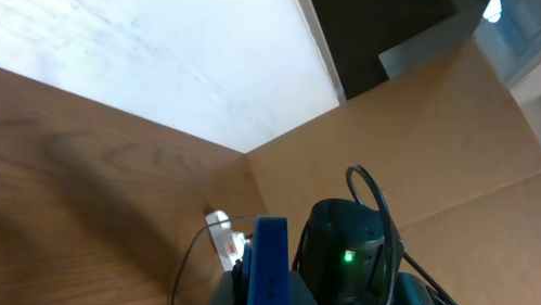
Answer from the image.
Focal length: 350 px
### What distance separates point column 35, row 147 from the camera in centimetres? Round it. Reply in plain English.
The estimated depth of point column 35, row 147 from the camera is 42 cm.

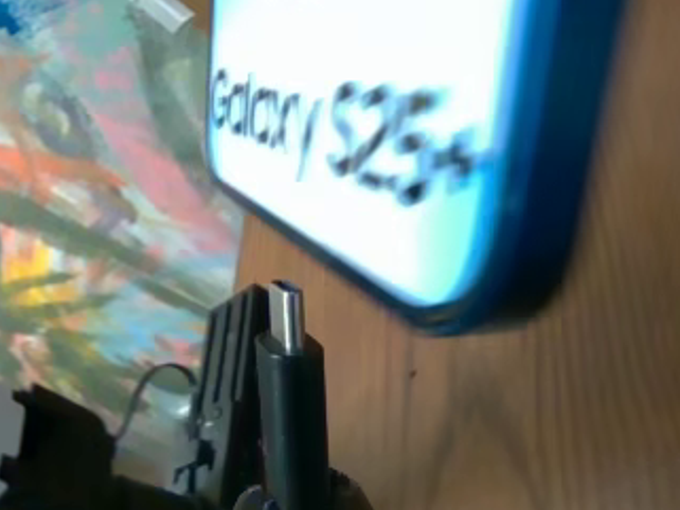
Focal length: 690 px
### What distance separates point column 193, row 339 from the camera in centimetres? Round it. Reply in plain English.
The estimated depth of point column 193, row 339 from the camera is 129 cm.

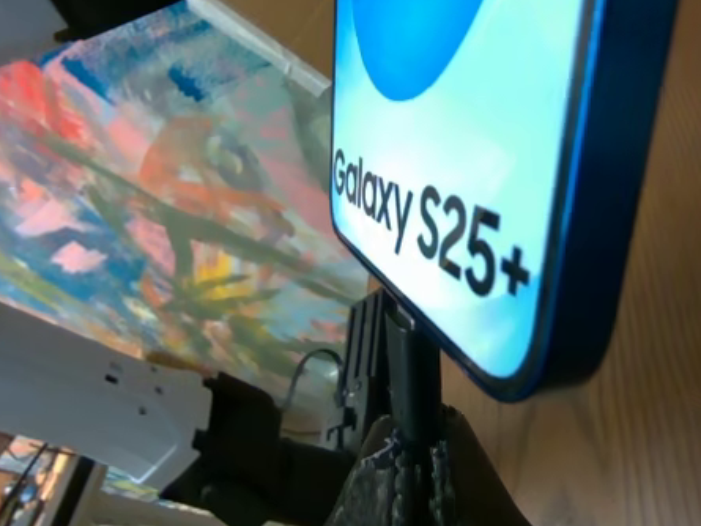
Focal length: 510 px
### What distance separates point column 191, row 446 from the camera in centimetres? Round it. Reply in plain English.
The estimated depth of point column 191, row 446 from the camera is 34 cm.

